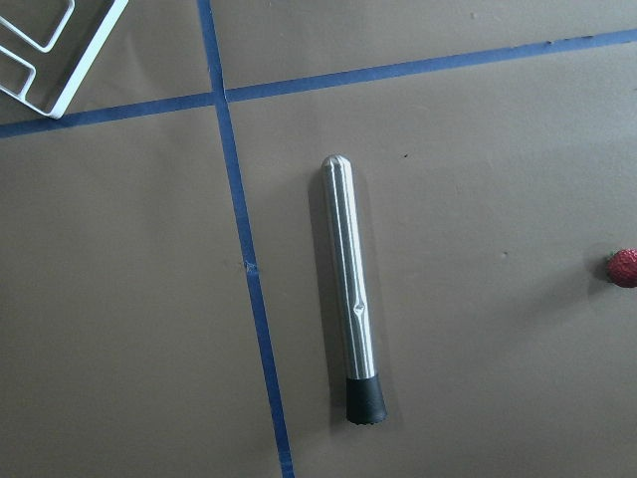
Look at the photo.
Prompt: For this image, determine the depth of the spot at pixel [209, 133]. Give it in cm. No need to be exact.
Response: Around 36 centimeters.

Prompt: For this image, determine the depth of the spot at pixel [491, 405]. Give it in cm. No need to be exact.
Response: Around 39 centimeters.

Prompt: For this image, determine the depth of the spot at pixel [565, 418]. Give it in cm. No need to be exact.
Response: Around 39 centimeters.

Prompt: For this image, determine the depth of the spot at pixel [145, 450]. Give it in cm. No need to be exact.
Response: Around 37 centimeters.

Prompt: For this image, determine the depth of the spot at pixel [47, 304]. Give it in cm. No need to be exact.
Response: Around 36 centimeters.

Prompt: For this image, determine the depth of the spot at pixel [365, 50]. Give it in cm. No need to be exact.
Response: Around 36 centimeters.

